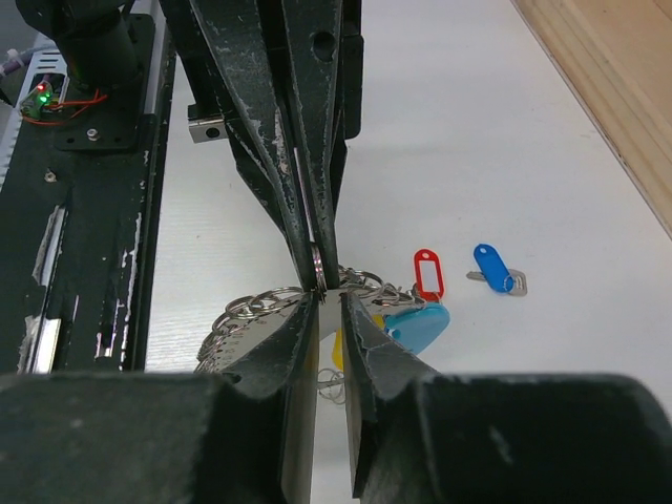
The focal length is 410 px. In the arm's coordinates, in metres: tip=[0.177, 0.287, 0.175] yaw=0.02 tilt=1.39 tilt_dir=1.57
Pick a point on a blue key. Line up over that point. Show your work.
Blue key: pixel (416, 328)
Where the gripper would land: (330, 299)
Offset right in the image: about 0.044 m
Offset up in the image: about 0.004 m
Image right, in the arm's axes = (cos(yaw), sin(yaw)) = (cos(0.02), sin(0.02)) = (1.000, 0.020)
Image up, in the arm's axes = (-sin(yaw), cos(yaw)) = (-0.020, 1.000)
Move = offset right * image right + offset up * image up = 0.044 * (1.000, 0.020) + 0.004 * (-0.020, 1.000) = (0.044, 0.005) m
Goal = tip + move = (0.177, 0.287) + (0.044, 0.005) = (0.221, 0.292) m
Distance to move = sqrt(0.044^2 + 0.005^2) = 0.044 m
Already lined up (within 0.02 m)? 0.044 >= 0.02, so no
